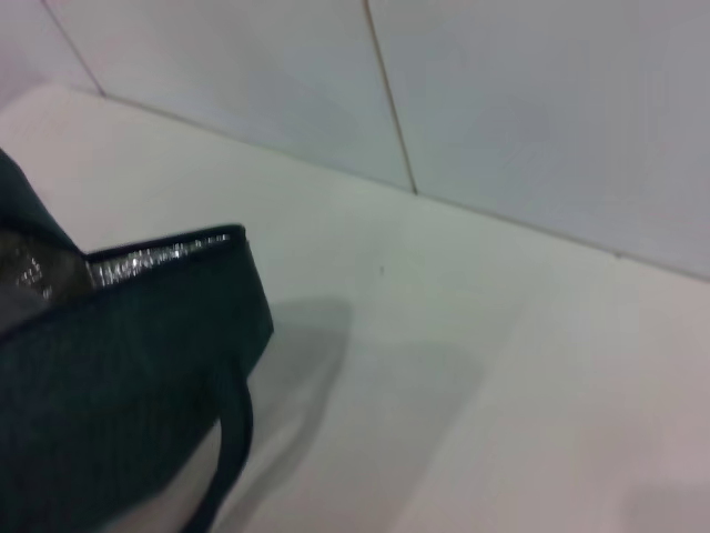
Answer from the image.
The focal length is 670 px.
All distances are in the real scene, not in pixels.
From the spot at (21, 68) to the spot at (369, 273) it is 0.508m.
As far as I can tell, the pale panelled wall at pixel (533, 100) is 0.347m from the camera.
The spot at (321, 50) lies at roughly 0.418m from the camera.
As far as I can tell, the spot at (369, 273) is 0.437m from the camera.
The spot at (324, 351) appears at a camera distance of 0.403m.
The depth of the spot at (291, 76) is 0.458m.
